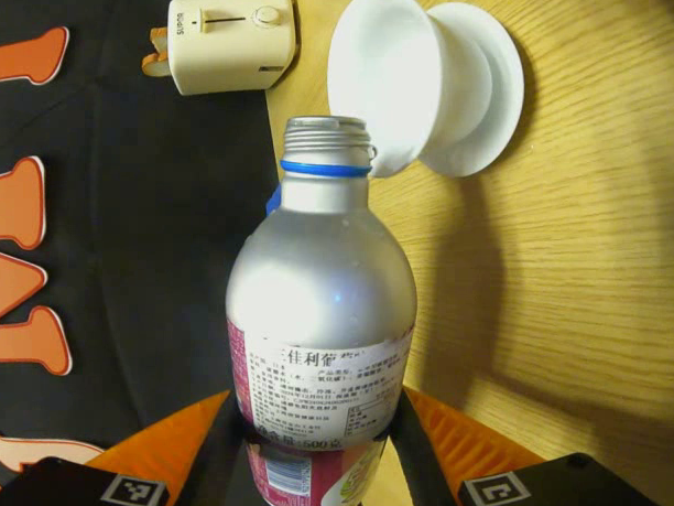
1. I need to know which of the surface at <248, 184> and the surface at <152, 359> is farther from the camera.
The surface at <248, 184>
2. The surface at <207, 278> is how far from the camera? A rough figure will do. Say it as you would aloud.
Fifty-three centimetres
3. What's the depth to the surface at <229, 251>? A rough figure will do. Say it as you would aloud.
Fifty-four centimetres
